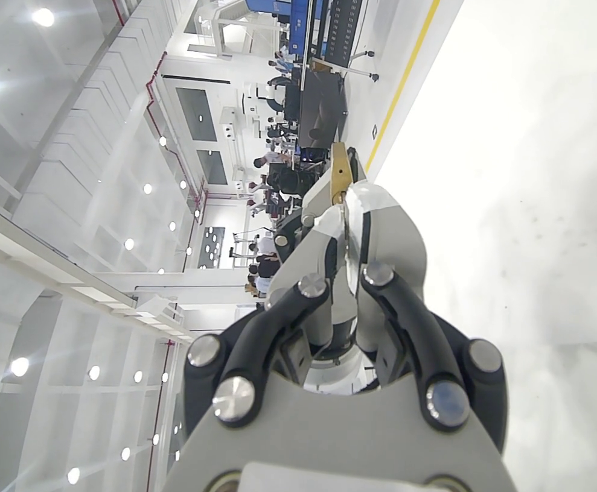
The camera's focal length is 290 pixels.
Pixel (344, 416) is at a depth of 8 cm.
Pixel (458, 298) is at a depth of 38 cm.
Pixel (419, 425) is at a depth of 8 cm.
